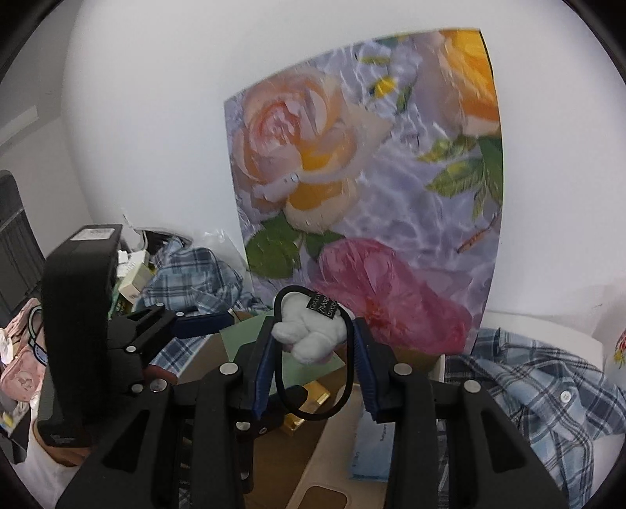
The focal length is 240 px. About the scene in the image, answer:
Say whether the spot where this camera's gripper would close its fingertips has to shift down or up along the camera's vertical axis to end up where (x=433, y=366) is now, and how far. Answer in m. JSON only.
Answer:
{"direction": "down", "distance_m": 0.055}

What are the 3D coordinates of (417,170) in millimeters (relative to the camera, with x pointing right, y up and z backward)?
(76, 67, -155)

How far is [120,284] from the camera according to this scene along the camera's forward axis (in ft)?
1.180

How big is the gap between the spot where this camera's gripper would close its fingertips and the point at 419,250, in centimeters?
10.6

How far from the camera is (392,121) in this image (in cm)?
15.1

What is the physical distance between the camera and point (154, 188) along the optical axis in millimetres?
476

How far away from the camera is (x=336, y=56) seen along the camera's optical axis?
14.8 cm

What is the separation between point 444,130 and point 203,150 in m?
0.336

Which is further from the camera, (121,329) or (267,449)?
(267,449)

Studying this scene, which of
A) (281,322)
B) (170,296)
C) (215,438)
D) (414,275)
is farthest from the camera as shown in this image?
(170,296)

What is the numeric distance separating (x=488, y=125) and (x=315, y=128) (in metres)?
0.144

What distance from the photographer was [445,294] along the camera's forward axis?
0.175 m

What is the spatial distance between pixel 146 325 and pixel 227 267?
24.4 centimetres

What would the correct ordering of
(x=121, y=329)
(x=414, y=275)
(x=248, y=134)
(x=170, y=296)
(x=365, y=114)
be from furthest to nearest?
(x=170, y=296) > (x=248, y=134) > (x=414, y=275) > (x=365, y=114) > (x=121, y=329)

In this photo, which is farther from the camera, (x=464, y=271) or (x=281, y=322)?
(x=464, y=271)

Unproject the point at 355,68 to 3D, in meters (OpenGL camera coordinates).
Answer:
(0.034, 0.155, -0.145)

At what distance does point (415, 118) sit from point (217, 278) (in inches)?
13.65

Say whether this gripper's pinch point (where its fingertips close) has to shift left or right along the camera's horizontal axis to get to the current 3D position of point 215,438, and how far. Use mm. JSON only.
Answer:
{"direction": "left", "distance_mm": 25}

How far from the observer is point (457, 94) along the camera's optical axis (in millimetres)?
113

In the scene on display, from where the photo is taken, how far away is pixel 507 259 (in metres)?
0.191

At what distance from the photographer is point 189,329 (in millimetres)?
173

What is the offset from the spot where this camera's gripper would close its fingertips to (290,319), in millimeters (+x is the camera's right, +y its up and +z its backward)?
(-11, 11, 24)

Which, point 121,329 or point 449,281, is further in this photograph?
point 449,281

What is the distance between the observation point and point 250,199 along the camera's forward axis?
275 mm

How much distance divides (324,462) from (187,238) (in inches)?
19.74

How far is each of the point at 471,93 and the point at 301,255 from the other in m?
0.222

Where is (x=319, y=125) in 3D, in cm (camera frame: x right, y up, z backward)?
(0.5, 11.9, -18.7)
